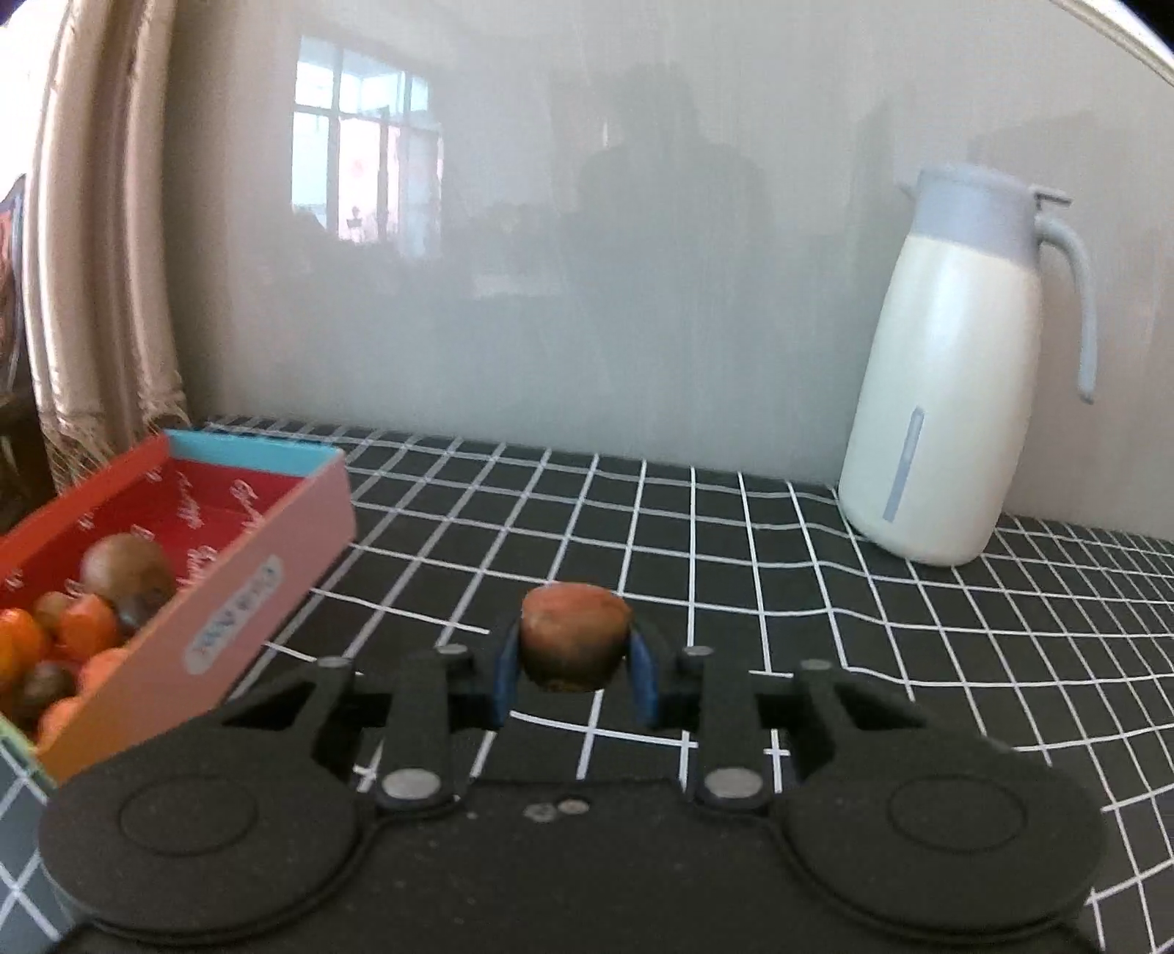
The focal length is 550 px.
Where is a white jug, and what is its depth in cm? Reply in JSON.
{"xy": [947, 392], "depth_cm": 26.5}
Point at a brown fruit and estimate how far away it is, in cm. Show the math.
Position in the image: (572, 637)
Edges: (569, 690), (579, 584)
Size in the image = sqrt((579 - 569)**2 + (690 - 584)**2) = 106 px
True size ~ 2.5 cm
Depth = focal length * true size / size in the image = 550 * 2.5 / 106 = 13.0 cm
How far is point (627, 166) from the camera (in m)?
0.354
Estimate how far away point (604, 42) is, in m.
0.311
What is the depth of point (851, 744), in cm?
6.1
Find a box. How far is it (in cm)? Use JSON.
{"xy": [250, 505], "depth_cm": 31.3}
